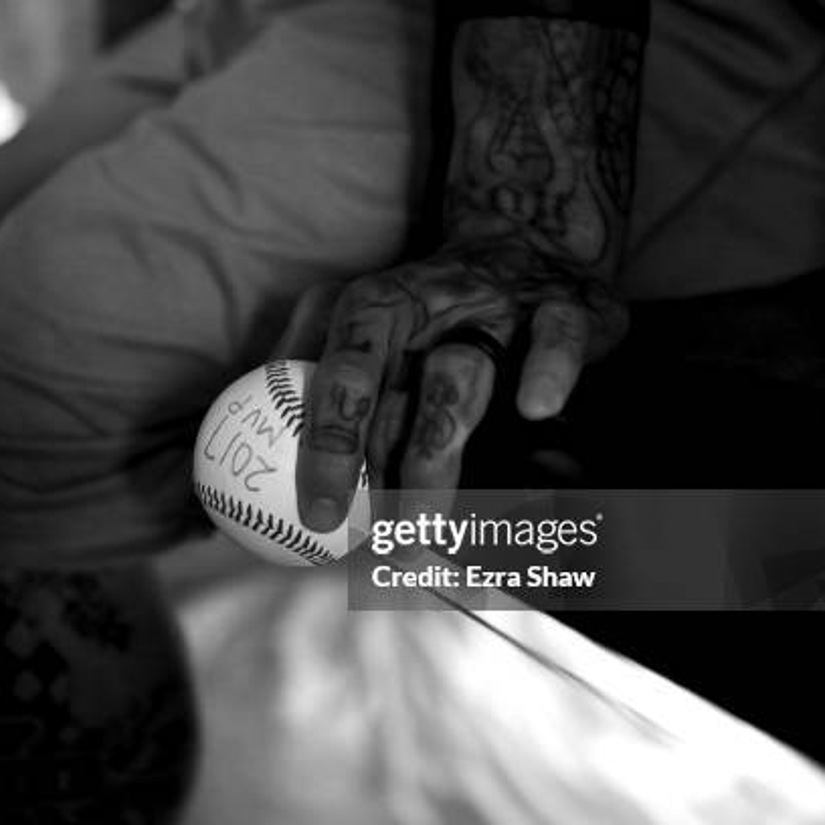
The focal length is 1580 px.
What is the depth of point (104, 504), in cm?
67.1
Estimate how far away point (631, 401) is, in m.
0.530
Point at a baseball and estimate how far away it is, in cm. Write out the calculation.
Location: (263, 468)
Endpoints: (241, 379), (292, 565)
Size in pixels = sqrt((292 - 241)**2 + (565 - 379)**2) = 193 px
True size ~ 7.0 cm
Distance from the camera = focal length * true size / size in pixels = 1580 * 7.0 / 193 = 57.3 cm
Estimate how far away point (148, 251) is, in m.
0.656
